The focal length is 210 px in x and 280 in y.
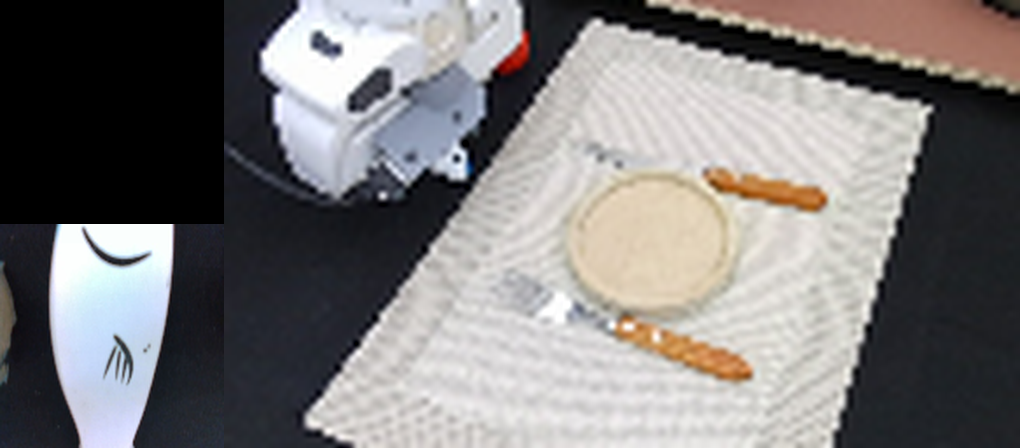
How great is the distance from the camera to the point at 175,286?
7.4 cm

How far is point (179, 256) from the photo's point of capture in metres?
0.071

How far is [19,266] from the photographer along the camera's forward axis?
7.2 cm

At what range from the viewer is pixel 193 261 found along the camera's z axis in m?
0.072

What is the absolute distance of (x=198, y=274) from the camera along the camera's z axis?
0.074 m
